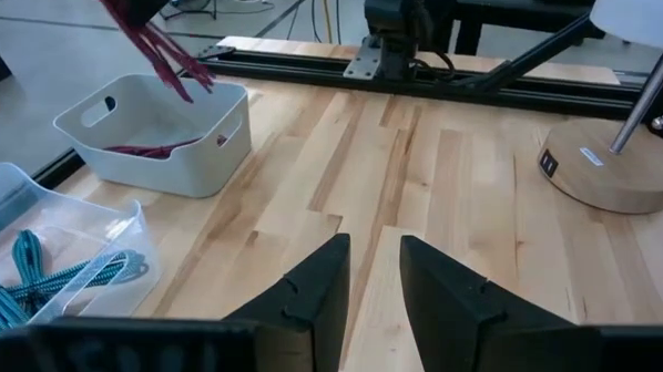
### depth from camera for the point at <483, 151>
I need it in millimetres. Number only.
466

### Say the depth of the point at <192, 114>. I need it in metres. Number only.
0.479

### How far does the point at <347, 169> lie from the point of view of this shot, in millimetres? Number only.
448

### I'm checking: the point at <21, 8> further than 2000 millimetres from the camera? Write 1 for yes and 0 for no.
1

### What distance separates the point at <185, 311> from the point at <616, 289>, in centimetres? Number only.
38.3

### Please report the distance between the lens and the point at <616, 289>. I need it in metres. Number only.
0.314

